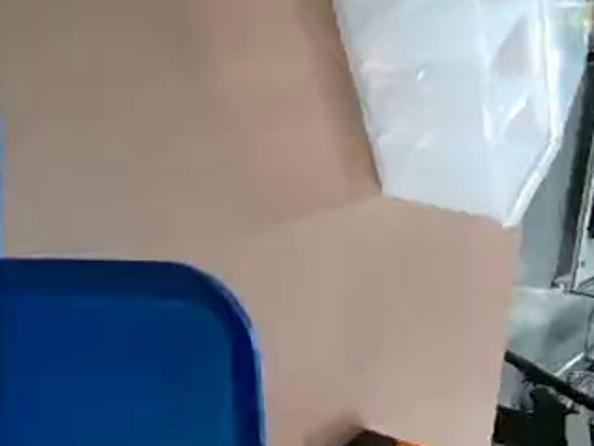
> Could you estimate how far pixel column 118, row 45 is from the camera?
A. 5.3 inches
B. 13.0 inches
C. 20.4 inches
D. 8.3 inches
B
> is the camera less than 10 inches away from pixel column 336, row 42
A. No
B. Yes
A
> Find the distance between pixel column 446, row 341 and the camera.
A. 27.1 inches
B. 129.8 inches
C. 59.3 inches
A
> Which of pixel column 297, row 68 and pixel column 465, row 310 is at the front, depth-wise?
A. pixel column 297, row 68
B. pixel column 465, row 310
A
> Let me know the depth of pixel column 450, row 388.
A. 28.2 inches
B. 46.3 inches
C. 76.0 inches
D. 124.8 inches
A
